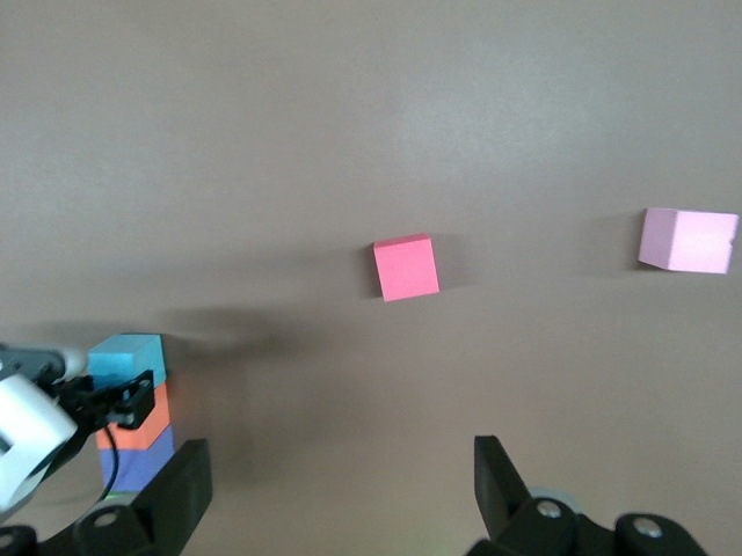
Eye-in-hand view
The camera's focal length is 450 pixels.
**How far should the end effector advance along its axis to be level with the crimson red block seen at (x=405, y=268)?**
31.1 centimeters

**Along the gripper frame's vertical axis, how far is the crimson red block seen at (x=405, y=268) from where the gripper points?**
3.6 centimeters up

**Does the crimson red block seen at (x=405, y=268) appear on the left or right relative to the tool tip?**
right

